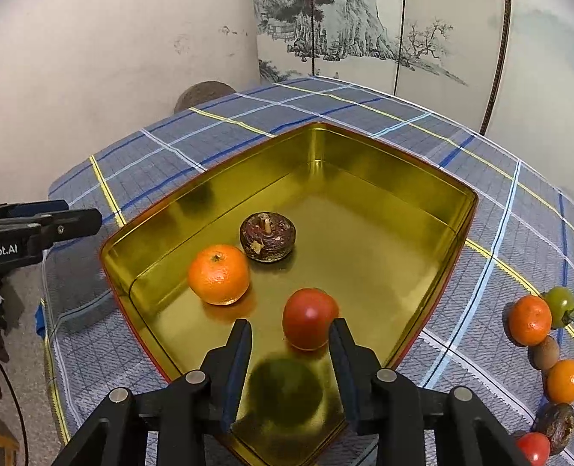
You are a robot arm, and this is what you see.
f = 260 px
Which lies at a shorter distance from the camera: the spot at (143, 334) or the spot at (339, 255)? The spot at (143, 334)
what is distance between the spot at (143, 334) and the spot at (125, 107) Around 1610 mm
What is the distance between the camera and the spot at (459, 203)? Around 187 mm
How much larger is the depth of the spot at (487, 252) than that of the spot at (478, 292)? Around 27 mm
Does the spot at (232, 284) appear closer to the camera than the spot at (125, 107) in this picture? Yes
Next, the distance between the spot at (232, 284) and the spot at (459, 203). Around 190 mm
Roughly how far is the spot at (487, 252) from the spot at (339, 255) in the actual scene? Around 145 mm
